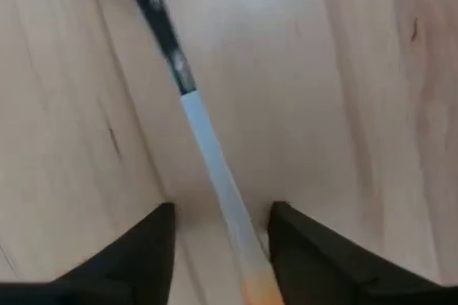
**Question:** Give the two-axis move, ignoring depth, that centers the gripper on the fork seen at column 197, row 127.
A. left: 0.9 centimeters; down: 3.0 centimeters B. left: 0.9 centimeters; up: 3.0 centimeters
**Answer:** B

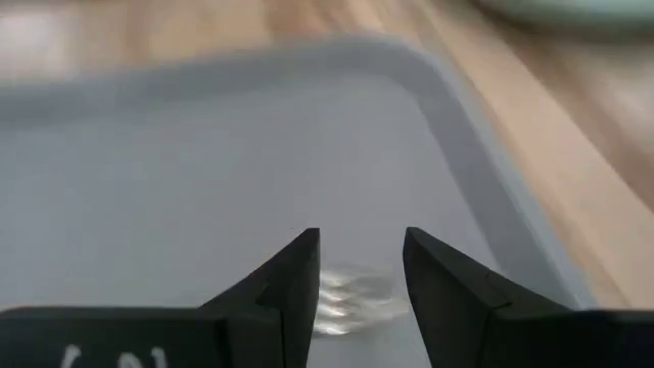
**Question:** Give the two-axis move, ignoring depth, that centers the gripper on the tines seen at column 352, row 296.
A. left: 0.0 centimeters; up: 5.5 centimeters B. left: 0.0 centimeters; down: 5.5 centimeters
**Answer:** B

